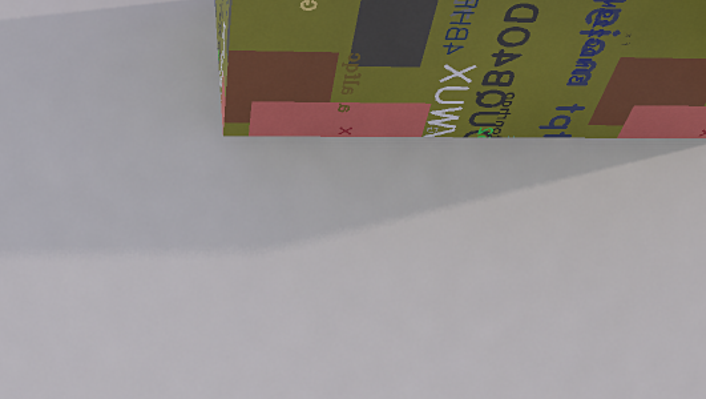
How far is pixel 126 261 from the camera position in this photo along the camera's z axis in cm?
24.9

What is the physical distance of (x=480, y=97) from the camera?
28.4cm

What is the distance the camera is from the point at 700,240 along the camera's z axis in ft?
0.935

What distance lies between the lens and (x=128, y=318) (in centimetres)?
23.8

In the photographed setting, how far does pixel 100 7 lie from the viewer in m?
0.312
